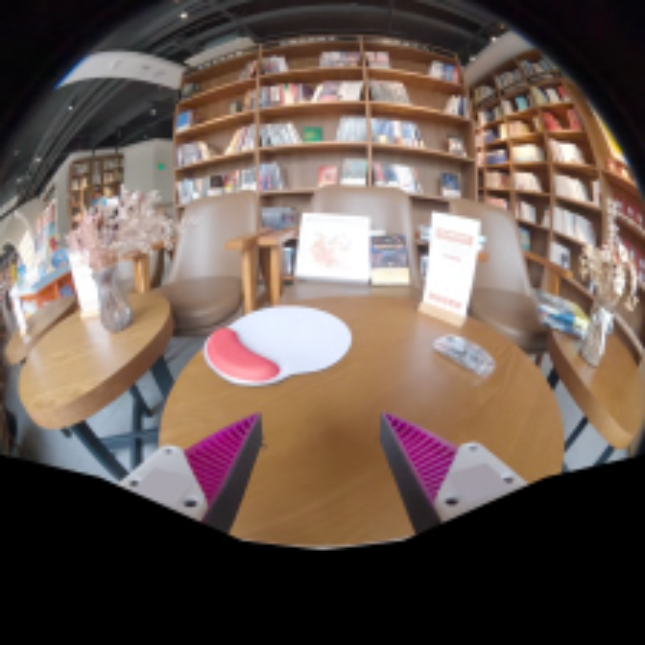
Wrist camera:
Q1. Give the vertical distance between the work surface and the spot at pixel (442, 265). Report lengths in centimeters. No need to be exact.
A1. 11

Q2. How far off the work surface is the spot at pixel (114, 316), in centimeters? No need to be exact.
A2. 4

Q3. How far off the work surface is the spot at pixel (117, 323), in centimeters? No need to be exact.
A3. 2

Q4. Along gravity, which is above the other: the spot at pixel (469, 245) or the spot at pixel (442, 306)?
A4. spot at pixel (469, 245)

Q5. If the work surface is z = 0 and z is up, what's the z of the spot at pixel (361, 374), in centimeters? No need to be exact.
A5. 0

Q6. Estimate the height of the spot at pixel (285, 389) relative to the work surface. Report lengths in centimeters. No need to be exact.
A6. 0

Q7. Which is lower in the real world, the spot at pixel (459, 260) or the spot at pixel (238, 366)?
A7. spot at pixel (238, 366)

